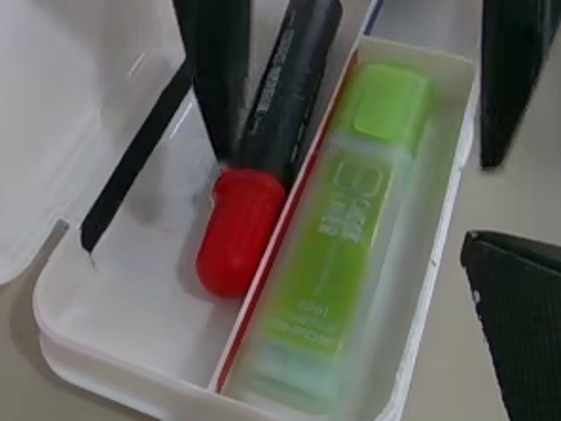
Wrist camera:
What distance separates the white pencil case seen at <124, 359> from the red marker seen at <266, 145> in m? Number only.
0.077
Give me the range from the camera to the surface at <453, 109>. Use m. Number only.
0.236
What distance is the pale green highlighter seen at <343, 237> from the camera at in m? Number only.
0.195
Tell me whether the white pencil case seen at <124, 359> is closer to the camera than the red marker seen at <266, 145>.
Yes.
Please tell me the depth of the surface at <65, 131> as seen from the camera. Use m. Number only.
0.199
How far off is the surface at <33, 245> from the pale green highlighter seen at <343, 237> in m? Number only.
0.078
